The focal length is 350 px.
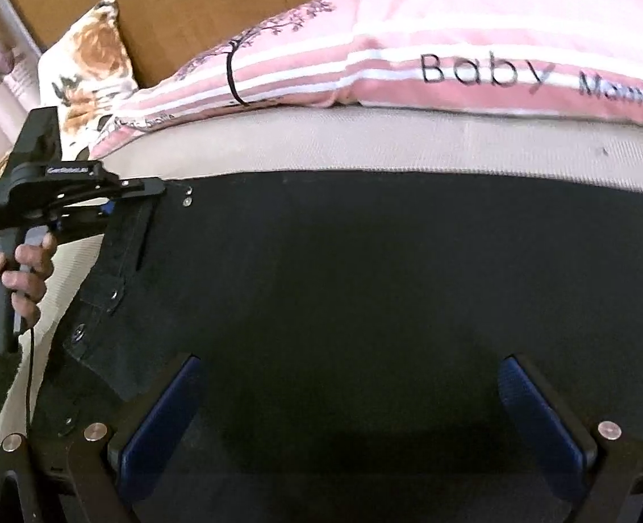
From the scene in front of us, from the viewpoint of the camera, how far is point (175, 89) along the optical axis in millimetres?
357

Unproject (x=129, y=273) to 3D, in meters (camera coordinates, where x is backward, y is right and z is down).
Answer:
(-0.256, -0.157, 0.010)

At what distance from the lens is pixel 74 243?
0.377 m

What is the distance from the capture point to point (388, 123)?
258mm

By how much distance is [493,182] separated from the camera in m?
0.192

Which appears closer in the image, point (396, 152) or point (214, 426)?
point (214, 426)

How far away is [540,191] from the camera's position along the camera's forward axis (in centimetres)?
17.7

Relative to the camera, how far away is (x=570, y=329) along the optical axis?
13.2 cm

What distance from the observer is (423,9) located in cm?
19.6

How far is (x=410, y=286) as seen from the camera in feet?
0.582

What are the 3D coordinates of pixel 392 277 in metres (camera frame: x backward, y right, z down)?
(-0.184, 0.038, 0.009)

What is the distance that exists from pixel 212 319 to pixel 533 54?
0.269 meters

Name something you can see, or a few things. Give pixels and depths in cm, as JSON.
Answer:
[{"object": "floral cushion", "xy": [93, 62], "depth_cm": 51.2}, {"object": "long pink striped pillow", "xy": [496, 57], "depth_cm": 18.4}, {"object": "black pants", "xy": [439, 301], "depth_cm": 16.7}]

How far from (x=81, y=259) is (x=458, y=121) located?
1.355ft

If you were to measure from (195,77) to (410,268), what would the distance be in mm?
320

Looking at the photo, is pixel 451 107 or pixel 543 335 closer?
pixel 543 335

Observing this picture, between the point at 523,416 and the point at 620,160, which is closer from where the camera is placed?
the point at 523,416
